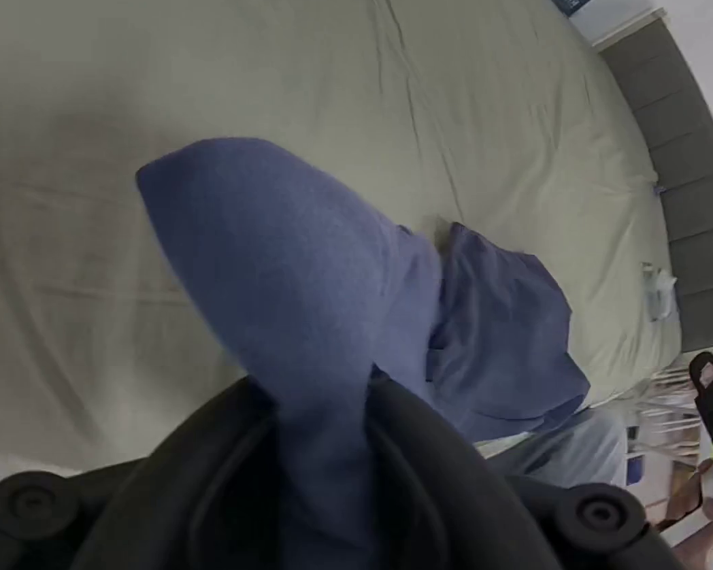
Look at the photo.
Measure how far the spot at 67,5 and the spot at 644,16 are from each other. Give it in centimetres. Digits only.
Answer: 169.6
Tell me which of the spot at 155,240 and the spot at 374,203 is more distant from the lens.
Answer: spot at 374,203
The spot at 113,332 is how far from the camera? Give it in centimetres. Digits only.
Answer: 16.9
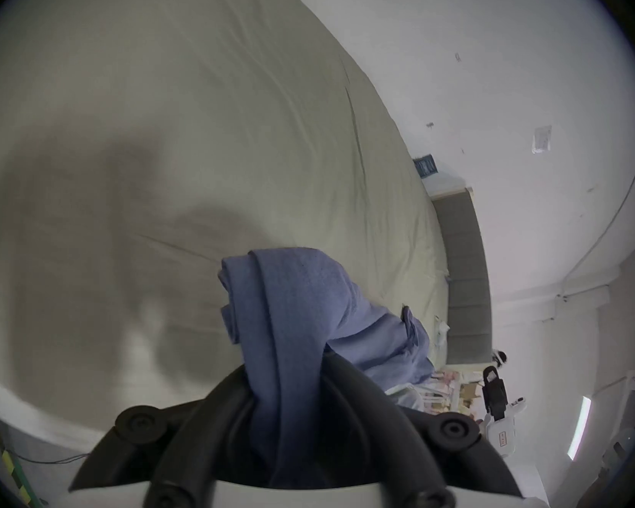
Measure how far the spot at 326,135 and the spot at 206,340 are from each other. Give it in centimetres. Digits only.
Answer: 31.1
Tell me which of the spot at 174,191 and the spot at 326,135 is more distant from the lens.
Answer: spot at 326,135
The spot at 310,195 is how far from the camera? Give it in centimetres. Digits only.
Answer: 24.7
